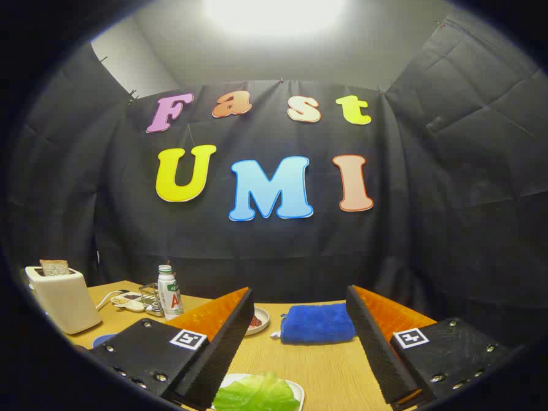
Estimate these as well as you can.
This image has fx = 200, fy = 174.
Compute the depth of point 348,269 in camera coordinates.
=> 72.7 centimetres, roughly.
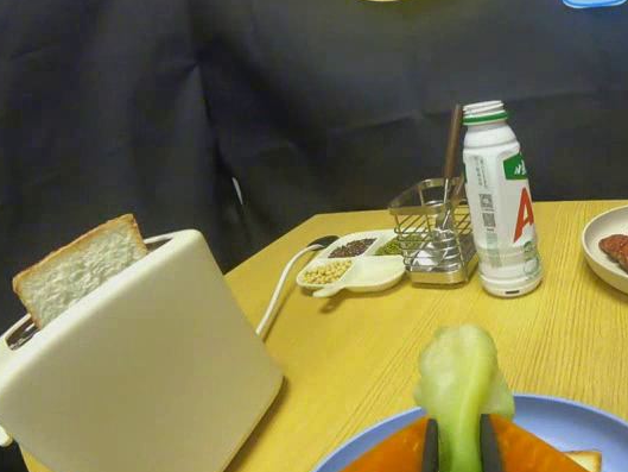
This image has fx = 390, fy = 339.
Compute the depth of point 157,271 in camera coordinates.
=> 23.1 centimetres, roughly.
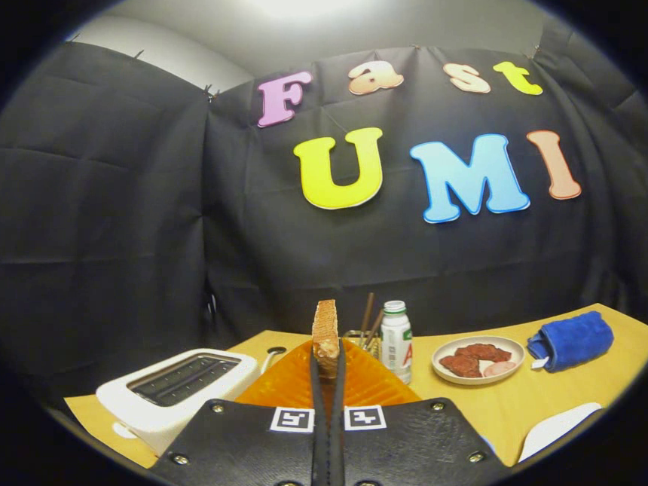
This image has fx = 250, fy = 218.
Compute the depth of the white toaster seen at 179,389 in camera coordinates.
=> 17.5 centimetres, roughly.
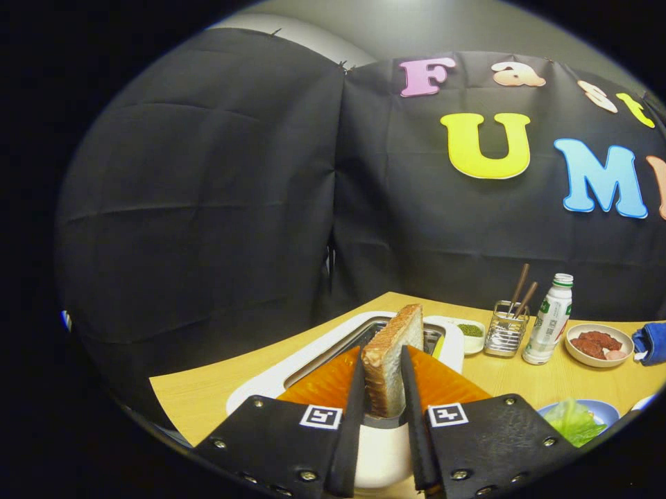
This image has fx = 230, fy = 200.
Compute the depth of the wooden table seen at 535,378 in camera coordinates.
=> 19.9 centimetres, roughly.
